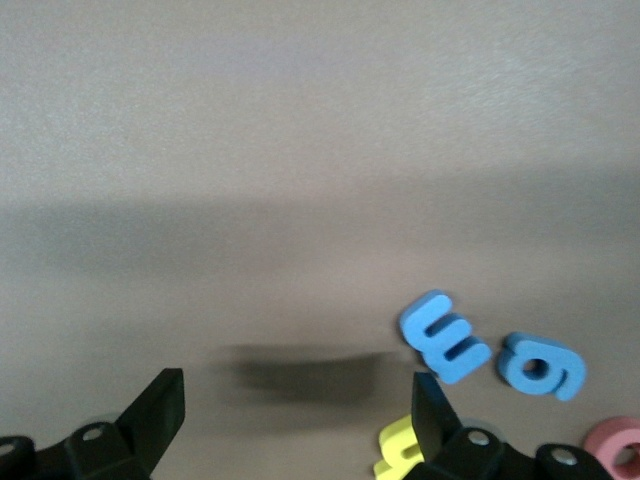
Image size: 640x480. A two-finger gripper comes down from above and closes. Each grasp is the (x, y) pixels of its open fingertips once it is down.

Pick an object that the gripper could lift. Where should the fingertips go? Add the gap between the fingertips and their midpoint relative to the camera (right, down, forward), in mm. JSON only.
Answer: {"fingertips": [[397, 365], [487, 301]], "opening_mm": 46, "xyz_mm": [50, 38, 163]}

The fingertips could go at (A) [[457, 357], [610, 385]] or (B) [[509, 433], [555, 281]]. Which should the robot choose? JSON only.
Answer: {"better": "B", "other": "blocked"}

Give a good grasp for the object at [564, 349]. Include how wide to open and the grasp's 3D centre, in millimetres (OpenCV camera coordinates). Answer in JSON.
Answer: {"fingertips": [[521, 409], [554, 312]], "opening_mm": 46, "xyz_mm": [92, 51, 164]}

